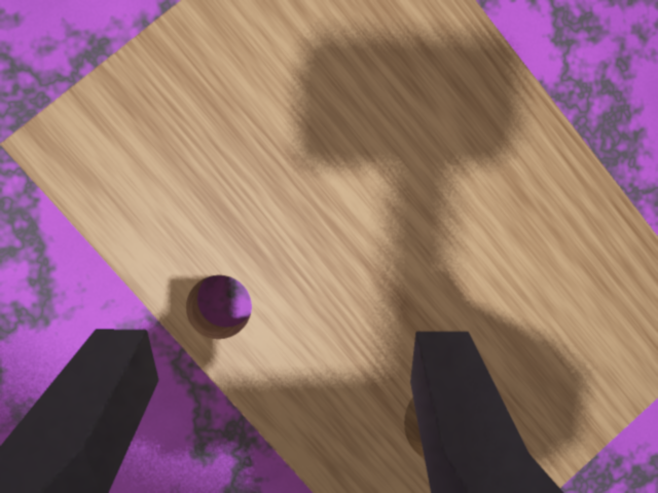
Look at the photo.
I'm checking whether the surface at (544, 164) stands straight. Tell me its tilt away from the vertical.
90°
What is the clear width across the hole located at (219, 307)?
1.7 cm
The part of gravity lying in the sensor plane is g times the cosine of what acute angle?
84°
